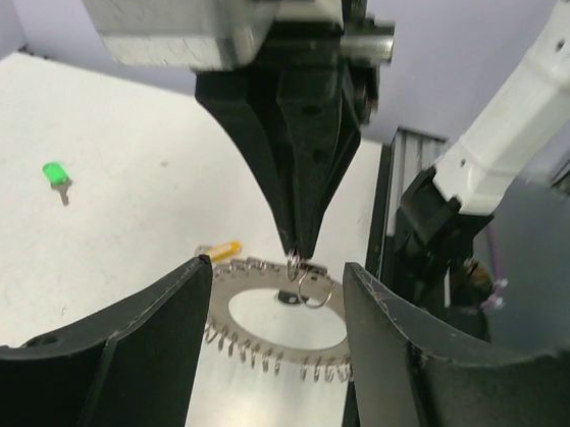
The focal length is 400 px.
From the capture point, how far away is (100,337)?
0.249 feet

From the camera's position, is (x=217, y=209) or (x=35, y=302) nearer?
(x=35, y=302)

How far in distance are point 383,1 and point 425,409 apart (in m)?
0.644

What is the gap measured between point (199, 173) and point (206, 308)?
475 mm

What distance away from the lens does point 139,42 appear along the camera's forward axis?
0.101 metres

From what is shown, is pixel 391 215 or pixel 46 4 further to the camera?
pixel 46 4

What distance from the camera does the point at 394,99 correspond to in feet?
2.279

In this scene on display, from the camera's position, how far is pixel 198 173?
0.595 metres

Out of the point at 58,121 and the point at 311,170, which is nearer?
the point at 311,170

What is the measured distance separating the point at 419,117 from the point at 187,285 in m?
0.678

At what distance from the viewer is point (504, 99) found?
34.7 cm

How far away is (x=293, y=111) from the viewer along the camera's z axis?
0.490ft

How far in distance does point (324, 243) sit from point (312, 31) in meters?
0.412

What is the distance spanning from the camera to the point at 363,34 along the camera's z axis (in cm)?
14.1

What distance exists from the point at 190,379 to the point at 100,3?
104 millimetres

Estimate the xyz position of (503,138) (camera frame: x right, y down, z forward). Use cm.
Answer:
(19.2, -6.6, 34.9)

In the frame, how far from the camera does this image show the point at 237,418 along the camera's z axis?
380 mm

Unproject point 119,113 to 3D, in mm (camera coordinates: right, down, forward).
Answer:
(-273, -165, 665)

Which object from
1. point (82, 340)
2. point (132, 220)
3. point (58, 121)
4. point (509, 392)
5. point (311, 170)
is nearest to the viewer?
point (509, 392)

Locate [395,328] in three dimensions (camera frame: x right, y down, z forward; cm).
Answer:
(2.3, 2.4, 8.4)

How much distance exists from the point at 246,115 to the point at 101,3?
0.231ft

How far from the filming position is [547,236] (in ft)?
1.972

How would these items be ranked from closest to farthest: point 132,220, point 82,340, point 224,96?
point 82,340 < point 224,96 < point 132,220
